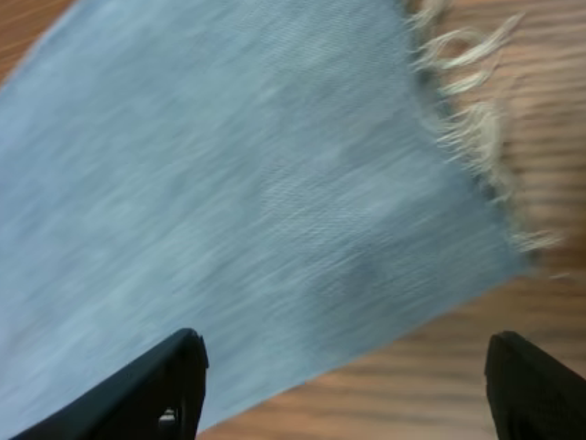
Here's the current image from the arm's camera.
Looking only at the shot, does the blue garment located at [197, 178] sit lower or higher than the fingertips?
Higher.

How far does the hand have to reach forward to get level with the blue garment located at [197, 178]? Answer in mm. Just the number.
99

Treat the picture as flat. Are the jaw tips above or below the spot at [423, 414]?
Above.

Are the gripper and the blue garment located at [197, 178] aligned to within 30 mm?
No.

